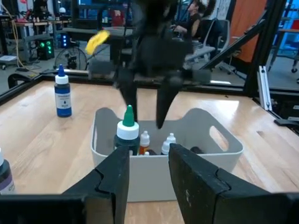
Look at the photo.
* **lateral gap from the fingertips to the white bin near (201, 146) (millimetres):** 110 to the right
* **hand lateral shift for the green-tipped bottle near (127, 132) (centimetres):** 1.2 to the left
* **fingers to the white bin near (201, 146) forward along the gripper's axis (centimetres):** 19.9
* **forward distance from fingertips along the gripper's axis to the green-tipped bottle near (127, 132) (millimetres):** 123
